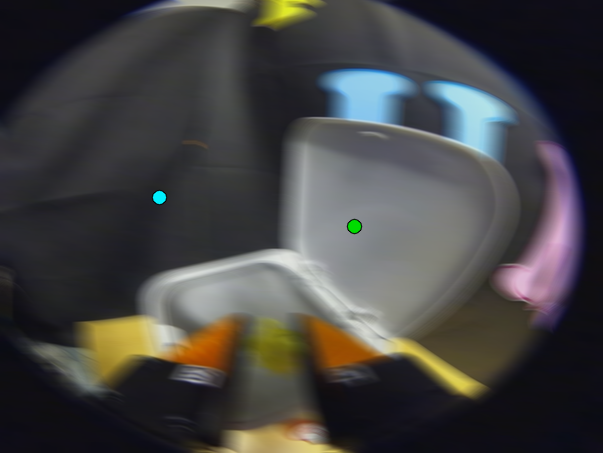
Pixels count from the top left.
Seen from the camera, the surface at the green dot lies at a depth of 21.6 cm.
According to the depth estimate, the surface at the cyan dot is 57.3 cm from the camera.
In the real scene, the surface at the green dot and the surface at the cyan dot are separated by 67.2 cm, point to point.
